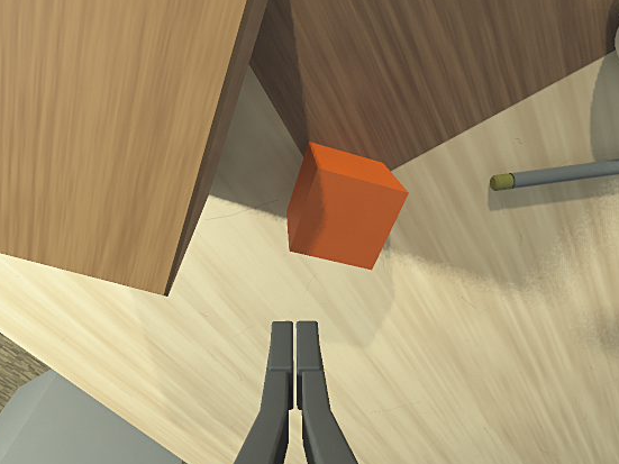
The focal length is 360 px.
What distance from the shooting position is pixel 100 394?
240 millimetres

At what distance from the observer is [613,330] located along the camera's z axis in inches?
9.85

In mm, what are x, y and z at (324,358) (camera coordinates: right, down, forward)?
(9, 84, 241)

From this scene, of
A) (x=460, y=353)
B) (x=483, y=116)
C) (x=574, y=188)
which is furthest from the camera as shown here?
(x=460, y=353)

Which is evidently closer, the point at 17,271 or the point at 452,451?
the point at 17,271

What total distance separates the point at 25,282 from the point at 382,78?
0.705 feet

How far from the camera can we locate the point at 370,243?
0.154 metres

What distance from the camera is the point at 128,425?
1.292 meters

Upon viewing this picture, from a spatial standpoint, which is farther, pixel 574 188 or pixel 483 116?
pixel 574 188

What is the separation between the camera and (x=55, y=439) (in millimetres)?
1049

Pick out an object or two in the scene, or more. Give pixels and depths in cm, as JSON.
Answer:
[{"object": "block", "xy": [343, 207], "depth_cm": 14.5}, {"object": "pen", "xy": [571, 173], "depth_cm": 18.2}]

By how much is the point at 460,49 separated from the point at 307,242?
10.5 cm

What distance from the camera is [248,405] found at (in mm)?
257

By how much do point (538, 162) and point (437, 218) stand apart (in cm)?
5.5

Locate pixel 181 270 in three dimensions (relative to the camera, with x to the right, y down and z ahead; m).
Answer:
(-0.072, 0.021, 0.198)

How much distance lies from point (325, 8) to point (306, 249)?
0.098 metres

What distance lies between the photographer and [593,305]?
9.34 inches

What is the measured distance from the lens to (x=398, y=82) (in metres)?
0.161
